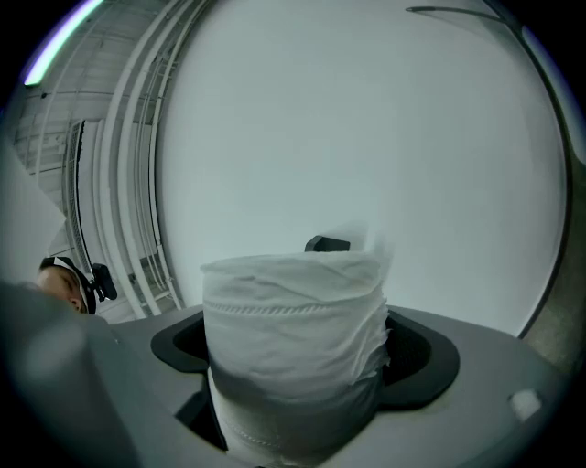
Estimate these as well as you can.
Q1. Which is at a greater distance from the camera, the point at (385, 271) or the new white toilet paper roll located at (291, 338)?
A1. point at (385, 271)

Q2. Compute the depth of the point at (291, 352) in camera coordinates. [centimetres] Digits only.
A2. 5.9

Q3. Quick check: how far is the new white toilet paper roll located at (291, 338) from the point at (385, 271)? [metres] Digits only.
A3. 0.378

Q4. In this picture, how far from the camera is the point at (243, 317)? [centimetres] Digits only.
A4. 6.6

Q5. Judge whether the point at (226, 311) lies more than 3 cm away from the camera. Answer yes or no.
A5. yes

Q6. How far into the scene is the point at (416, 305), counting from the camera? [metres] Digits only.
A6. 0.325

